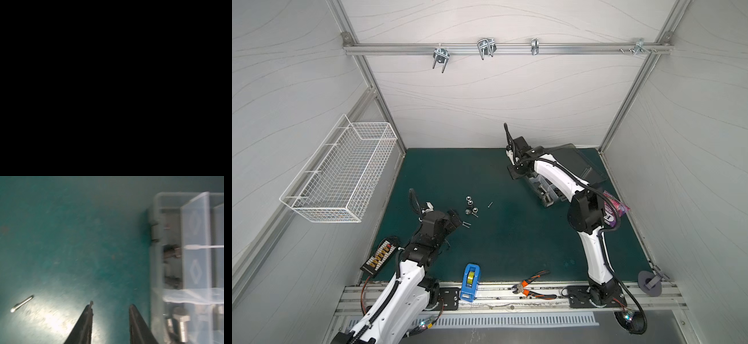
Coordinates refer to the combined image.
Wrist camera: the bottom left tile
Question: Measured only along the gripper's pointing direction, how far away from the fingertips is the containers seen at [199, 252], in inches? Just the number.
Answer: 3.4

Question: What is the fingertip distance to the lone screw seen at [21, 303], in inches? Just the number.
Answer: 7.6

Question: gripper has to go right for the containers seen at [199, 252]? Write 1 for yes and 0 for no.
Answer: 1

